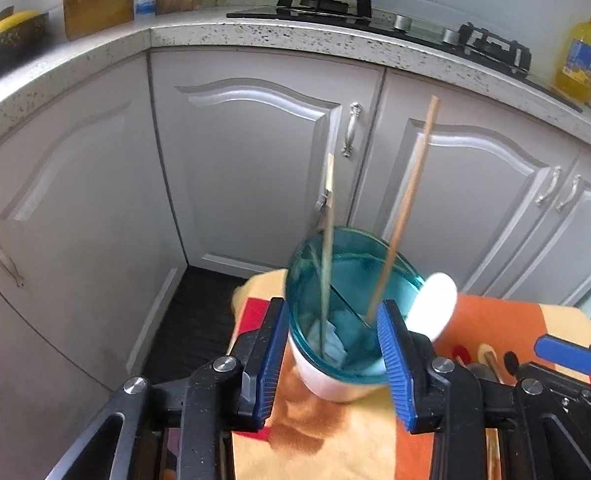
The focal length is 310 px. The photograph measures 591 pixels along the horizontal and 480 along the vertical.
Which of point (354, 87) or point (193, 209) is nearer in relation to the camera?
point (354, 87)

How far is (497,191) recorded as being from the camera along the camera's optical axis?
0.53 m

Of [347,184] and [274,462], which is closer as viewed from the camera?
[274,462]

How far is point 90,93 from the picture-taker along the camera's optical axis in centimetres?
36.4

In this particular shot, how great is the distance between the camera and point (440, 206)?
0.59m

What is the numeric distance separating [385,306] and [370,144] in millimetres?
477

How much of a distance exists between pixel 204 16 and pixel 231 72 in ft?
0.60

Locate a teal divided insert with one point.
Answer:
(351, 299)

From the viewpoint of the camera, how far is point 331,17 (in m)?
0.53

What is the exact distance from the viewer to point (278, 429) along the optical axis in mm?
255

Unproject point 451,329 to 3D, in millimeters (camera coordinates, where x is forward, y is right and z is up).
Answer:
(339, 195, -116)

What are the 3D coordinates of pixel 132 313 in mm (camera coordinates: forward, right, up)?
(649, -398, -177)

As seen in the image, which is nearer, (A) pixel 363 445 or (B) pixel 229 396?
(B) pixel 229 396

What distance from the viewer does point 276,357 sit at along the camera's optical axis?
0.09 metres

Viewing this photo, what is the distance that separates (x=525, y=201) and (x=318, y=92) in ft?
1.62

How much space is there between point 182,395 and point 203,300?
2.808 feet

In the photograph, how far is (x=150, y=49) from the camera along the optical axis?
0.46 m

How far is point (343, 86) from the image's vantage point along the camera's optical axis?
459 mm
